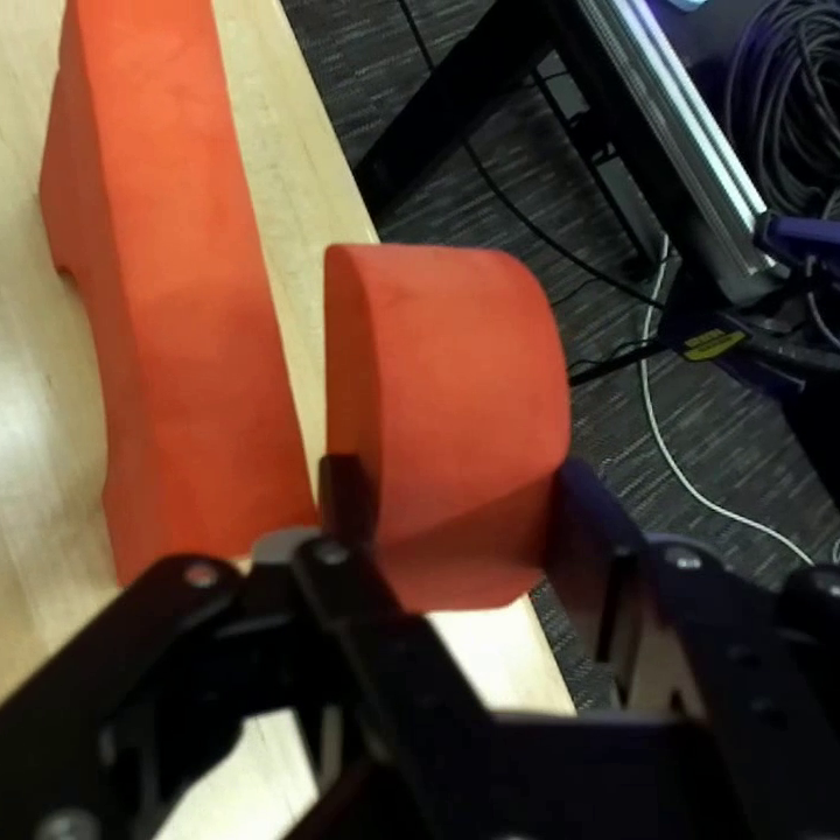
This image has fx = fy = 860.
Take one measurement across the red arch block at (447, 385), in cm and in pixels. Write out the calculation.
Actual span ≈ 7.3 cm
Endpoints: (446, 247), (451, 607)
Span in pixels = √((451 − 446)² + (607 − 247)²) = 360 px
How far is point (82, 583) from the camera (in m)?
0.297
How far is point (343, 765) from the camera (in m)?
0.100
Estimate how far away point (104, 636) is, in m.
0.103
